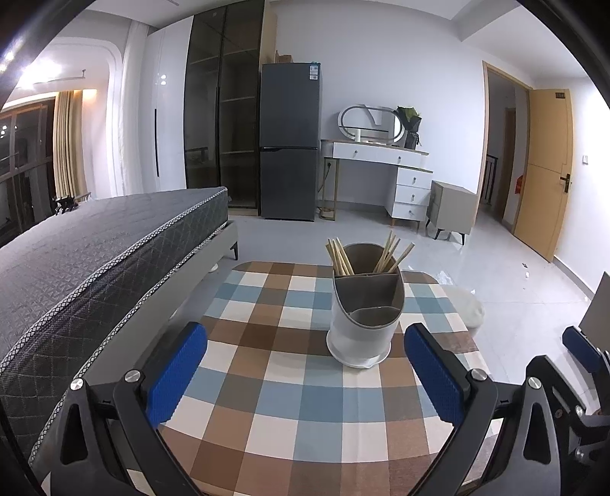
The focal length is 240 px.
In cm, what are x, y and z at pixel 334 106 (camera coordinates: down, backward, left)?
(-153.7, -198.5, -30.0)

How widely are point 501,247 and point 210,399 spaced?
2.69 metres

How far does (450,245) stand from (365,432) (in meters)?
1.97

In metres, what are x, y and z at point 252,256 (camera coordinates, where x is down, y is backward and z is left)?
(-0.023, -1.469, 0.325)

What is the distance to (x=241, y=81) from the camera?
5.248 feet

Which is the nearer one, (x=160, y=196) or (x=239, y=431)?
(x=239, y=431)

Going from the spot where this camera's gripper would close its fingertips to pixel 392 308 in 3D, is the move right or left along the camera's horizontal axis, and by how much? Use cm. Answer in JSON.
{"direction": "right", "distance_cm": 13.0}

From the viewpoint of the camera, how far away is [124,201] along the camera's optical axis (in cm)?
114.7

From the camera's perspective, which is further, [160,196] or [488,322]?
[160,196]

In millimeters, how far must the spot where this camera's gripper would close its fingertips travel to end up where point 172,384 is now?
79

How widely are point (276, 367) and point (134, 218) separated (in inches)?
35.06

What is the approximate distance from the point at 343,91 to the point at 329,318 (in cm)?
232.0

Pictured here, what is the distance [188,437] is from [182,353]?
10.81 inches

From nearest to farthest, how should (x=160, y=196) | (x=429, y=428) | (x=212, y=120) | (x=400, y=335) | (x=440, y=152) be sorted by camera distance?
(x=429, y=428), (x=400, y=335), (x=160, y=196), (x=212, y=120), (x=440, y=152)

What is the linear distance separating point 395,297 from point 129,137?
9.380ft

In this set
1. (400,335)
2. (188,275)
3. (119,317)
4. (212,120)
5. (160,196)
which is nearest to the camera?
(400,335)

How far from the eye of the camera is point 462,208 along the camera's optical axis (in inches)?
64.69

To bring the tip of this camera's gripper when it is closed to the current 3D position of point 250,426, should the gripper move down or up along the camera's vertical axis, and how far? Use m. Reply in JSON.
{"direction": "down", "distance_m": 0.196}

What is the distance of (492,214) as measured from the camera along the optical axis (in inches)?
121.07

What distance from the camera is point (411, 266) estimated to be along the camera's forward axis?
1.43m

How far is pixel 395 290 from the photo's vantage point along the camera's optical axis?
352mm

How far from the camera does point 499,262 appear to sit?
4.989 ft

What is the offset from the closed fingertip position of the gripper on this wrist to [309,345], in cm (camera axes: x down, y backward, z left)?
(11.9, -27.8, -0.9)

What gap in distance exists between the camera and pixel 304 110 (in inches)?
62.76

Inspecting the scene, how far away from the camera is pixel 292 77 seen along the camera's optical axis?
1468mm

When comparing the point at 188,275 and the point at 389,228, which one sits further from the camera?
the point at 389,228

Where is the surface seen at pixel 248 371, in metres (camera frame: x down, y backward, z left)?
(0.183, -0.350, 0.092)
